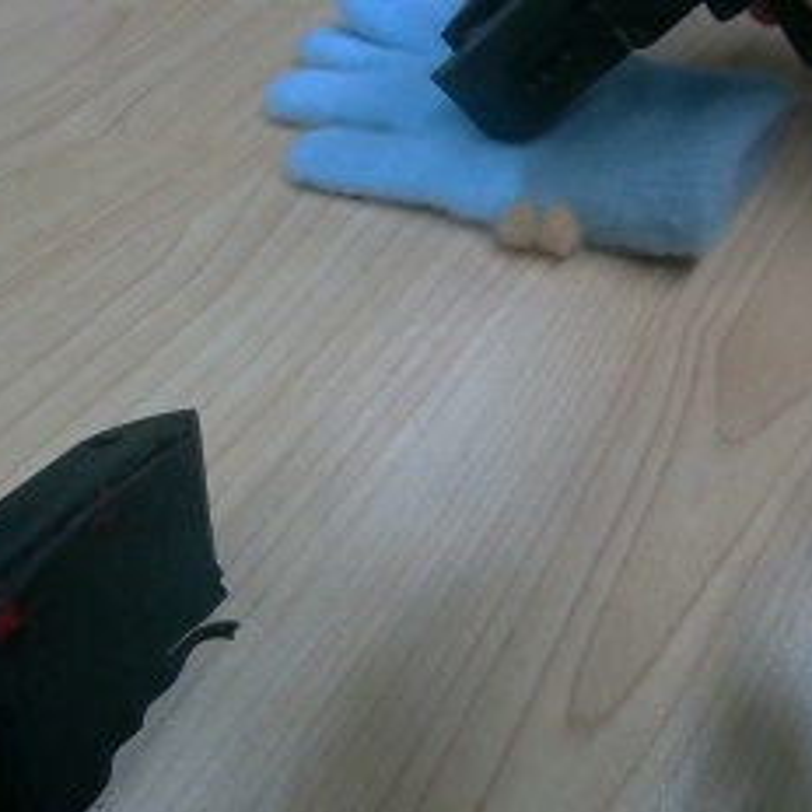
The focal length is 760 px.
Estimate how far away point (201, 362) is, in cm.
15.4
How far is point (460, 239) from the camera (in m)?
0.173
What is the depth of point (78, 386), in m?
0.150
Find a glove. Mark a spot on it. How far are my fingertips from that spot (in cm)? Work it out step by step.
Where the fingertips would meet: pixel (565, 471), depth ~ 11.4 cm
Glove: pixel (638, 176), depth ~ 15.9 cm
Forward = object depth - fingertip depth = 15.9 - 11.4 = 4.5 cm
Right of the fingertips ~ 1.9 cm
Down from the fingertips ~ -5.9 cm
Total distance = sqrt(forward**2 + right**2 + down**2) = sqrt(4.5**2 + 1.9**2 + (-5.9)**2) = 7.7 cm
